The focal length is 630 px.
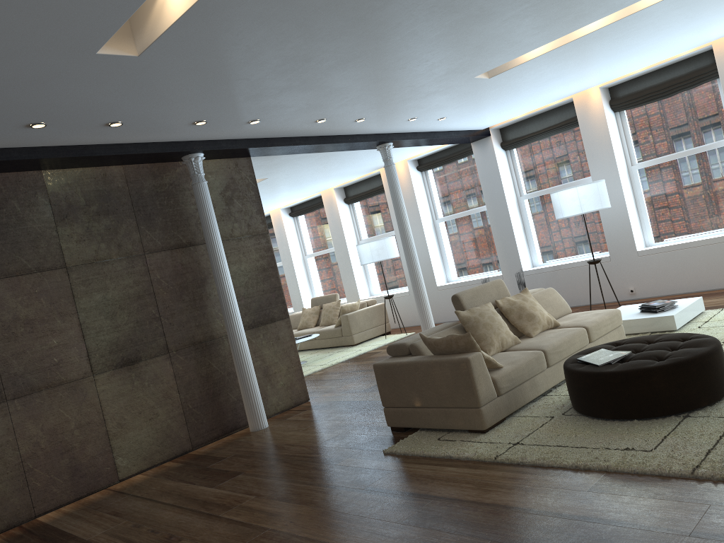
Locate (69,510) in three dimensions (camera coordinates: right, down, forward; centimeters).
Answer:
(-241, 197, 517)

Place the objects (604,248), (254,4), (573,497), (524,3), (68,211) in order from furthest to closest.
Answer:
(604,248)
(68,211)
(524,3)
(254,4)
(573,497)

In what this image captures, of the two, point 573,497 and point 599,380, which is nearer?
point 573,497

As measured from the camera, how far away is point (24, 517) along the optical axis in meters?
5.12

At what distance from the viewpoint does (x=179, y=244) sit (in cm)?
644

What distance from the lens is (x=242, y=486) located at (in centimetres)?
472

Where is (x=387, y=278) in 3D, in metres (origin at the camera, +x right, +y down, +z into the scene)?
(0.52, 0.15, 12.58)

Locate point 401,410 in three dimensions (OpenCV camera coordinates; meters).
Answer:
(0.32, 1.12, 5.04)

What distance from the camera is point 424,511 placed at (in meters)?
3.49

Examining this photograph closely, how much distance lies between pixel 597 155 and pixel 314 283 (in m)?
7.20

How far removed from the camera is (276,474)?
482 cm

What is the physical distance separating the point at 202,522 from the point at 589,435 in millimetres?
2588

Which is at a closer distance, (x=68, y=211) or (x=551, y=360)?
(x=551, y=360)

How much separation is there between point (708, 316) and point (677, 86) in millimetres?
3347

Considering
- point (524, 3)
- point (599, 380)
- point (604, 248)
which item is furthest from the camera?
point (604, 248)

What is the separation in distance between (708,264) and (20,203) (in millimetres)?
7922

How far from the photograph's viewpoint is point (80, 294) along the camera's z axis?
18.7ft

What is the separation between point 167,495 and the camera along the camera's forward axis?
4.93 metres

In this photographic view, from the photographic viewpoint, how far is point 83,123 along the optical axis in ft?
16.1

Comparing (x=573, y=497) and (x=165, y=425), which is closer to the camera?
(x=573, y=497)

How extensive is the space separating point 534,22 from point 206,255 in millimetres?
3890

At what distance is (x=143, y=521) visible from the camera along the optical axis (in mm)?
4463

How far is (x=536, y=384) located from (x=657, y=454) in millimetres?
1607
